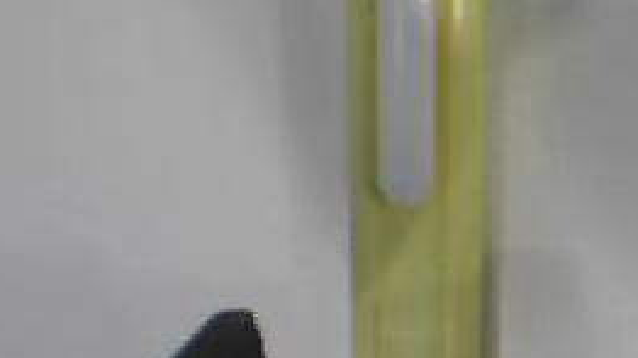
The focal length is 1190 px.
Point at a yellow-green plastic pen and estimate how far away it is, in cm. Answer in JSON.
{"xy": [422, 354], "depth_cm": 14.4}
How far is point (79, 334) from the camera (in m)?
0.158
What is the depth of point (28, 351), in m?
0.160
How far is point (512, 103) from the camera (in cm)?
13.9
